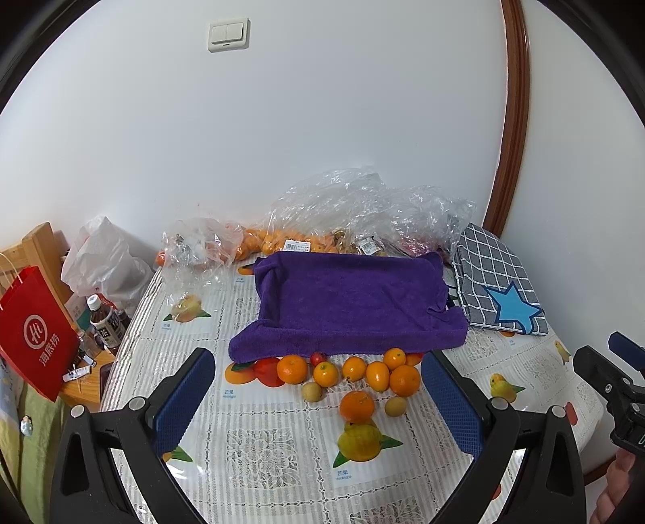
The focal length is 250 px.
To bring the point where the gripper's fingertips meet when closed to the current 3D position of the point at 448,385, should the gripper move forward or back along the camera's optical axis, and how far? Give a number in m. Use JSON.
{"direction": "back", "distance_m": 0.049}

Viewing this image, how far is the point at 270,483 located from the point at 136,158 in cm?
70.8

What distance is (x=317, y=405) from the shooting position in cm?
28.2

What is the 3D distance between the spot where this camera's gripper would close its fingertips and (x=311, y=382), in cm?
18.6

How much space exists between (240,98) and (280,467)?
65.8 cm

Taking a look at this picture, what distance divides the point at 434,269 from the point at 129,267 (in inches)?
27.86

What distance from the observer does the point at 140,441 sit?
0.045 metres

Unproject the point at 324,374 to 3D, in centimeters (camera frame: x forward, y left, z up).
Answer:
(29.2, -0.7, -11.9)

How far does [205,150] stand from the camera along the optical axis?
1.568 ft

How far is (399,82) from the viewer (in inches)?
17.27

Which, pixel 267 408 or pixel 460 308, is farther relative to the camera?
pixel 460 308

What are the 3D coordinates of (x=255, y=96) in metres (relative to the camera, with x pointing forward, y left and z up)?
(0.427, 0.140, 0.407)

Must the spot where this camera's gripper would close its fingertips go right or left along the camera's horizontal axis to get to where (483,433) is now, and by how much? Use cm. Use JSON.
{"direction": "right", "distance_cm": 5.2}

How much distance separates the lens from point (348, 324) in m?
0.394

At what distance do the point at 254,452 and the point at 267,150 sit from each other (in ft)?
1.869

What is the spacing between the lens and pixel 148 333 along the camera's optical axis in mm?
339

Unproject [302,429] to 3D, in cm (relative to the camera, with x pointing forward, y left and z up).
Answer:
(25.4, 2.0, -17.8)

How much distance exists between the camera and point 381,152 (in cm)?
54.7

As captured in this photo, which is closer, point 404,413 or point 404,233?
point 404,413

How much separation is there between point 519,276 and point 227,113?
805 mm

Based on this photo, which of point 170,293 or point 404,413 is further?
point 170,293

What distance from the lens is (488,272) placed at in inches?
19.22

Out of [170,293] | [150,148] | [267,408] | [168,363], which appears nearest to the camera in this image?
[267,408]

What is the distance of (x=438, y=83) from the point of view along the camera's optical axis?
1.435ft

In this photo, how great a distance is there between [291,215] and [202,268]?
0.232 m

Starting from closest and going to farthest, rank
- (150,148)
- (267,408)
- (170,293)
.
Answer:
(267,408) < (170,293) < (150,148)

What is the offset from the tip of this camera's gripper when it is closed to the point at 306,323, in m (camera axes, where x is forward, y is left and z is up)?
(0.259, 0.019, -0.036)
